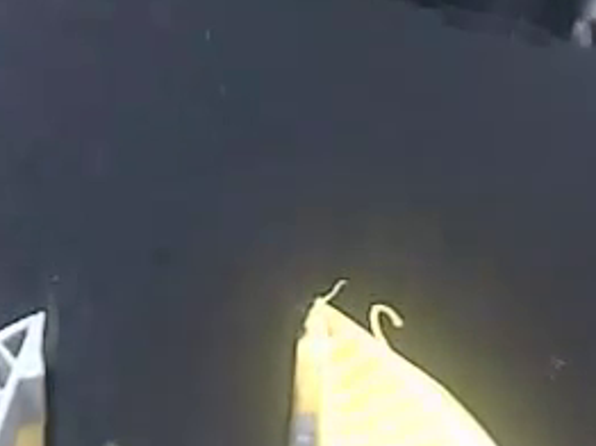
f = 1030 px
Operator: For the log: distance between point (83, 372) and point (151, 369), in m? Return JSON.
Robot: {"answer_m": 0.020}
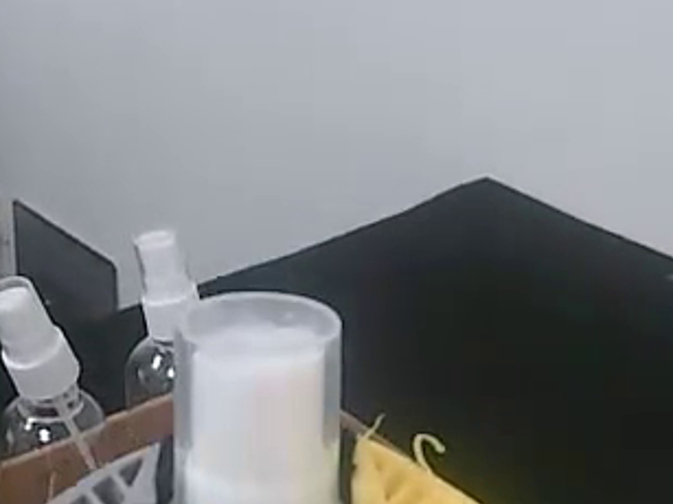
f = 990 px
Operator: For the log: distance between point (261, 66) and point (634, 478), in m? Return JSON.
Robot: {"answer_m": 0.605}
